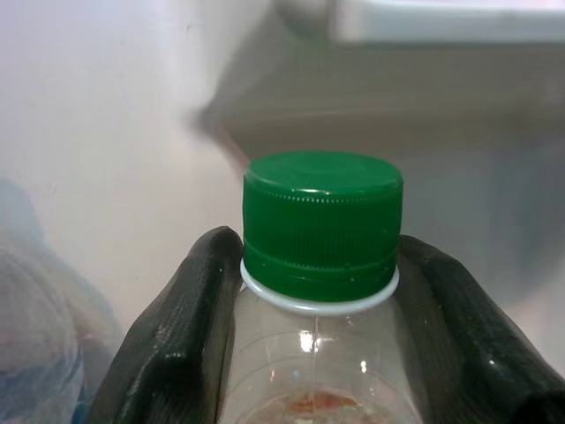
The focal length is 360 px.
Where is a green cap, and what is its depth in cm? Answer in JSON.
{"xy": [322, 225], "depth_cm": 6.0}
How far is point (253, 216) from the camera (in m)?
0.068
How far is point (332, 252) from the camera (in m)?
0.062
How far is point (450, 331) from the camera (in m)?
0.062
